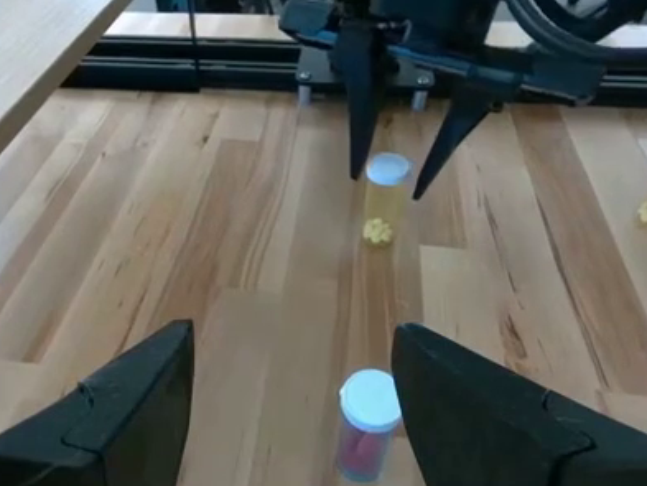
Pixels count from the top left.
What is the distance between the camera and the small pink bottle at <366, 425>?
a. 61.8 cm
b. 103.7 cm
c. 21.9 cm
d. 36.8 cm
c
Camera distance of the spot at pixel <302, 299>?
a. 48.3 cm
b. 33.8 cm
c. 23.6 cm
b
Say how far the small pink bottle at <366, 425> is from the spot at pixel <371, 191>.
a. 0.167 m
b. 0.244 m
a
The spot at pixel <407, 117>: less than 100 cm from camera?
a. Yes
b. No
a
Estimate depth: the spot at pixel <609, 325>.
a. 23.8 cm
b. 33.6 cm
b
